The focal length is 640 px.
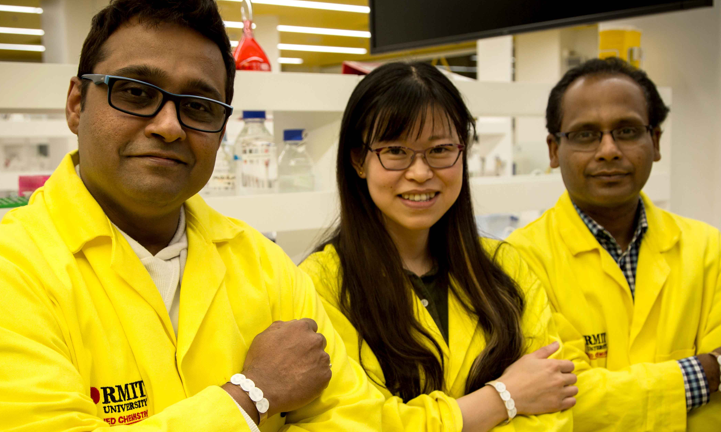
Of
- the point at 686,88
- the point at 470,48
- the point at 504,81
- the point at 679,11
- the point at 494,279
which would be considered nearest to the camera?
the point at 494,279

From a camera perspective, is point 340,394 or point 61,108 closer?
point 340,394

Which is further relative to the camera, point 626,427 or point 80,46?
point 80,46

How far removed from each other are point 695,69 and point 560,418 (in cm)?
221

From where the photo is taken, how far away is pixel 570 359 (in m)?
1.65

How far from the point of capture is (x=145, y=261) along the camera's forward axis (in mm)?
1147

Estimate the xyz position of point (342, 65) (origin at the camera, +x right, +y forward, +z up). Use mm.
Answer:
(-63, 2280, 534)

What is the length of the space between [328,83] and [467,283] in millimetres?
907

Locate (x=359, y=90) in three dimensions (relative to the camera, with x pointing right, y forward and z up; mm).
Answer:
(-2, 1572, 307)

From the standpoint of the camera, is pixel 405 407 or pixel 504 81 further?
pixel 504 81

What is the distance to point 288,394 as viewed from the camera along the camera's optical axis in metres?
1.05

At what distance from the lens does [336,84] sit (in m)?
2.15

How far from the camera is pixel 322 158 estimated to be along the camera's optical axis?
2287mm

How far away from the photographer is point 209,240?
1226mm

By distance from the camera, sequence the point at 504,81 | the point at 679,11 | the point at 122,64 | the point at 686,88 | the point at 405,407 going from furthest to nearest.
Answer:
the point at 504,81 → the point at 686,88 → the point at 679,11 → the point at 405,407 → the point at 122,64

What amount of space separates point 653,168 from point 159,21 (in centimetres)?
250

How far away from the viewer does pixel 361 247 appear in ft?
5.08

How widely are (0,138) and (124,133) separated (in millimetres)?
5365

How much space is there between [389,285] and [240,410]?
2.00 feet

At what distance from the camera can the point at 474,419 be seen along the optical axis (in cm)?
135

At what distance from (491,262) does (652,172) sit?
1.63 meters

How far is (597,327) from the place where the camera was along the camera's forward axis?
174 centimetres

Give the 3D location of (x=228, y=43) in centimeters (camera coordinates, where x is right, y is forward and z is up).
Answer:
(-25, 121, 33)
